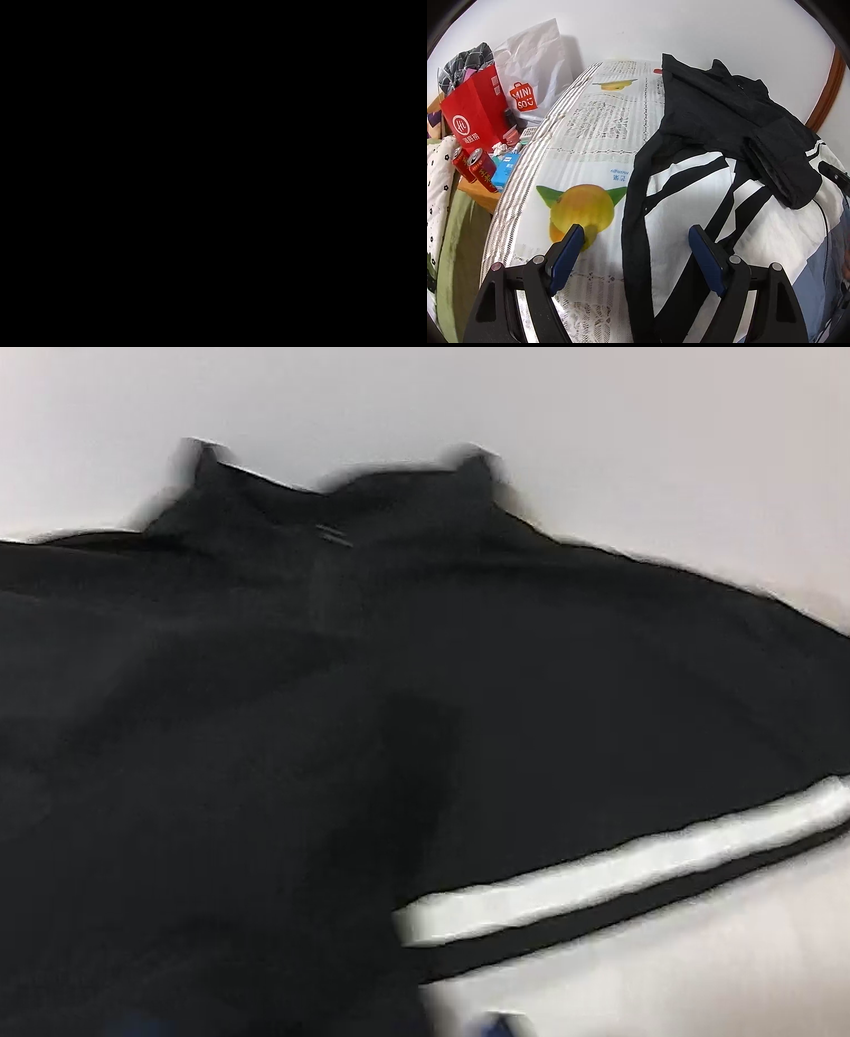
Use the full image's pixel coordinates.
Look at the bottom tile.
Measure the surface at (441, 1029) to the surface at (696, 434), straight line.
Straight line: 41.8 cm.
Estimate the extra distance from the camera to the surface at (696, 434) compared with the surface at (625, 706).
by 12.4 cm
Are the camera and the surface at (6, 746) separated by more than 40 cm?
Nope.
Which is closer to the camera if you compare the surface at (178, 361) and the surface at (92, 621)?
The surface at (92, 621) is closer.
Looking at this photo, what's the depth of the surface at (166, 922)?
The surface at (166, 922) sits about 18.1 cm away.
